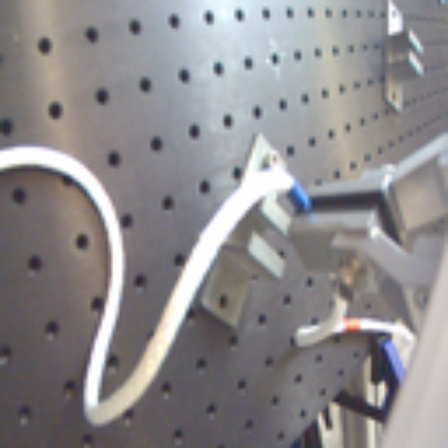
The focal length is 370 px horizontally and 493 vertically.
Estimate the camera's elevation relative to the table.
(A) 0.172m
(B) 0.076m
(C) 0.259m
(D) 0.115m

(A)

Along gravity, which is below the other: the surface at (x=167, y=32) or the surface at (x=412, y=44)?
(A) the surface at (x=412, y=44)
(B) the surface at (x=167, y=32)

(B)

